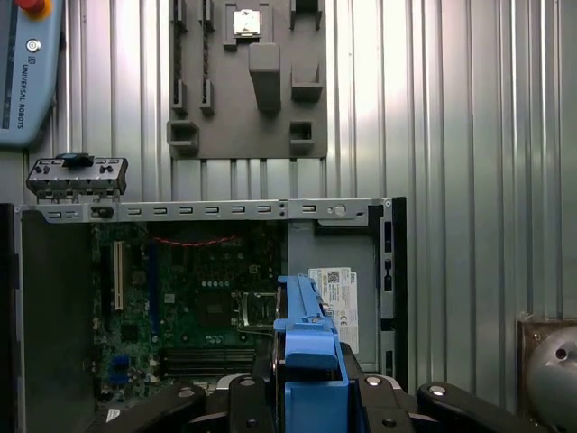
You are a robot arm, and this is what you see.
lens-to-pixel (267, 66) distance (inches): 13
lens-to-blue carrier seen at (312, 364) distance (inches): 5
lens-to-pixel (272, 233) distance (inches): 18
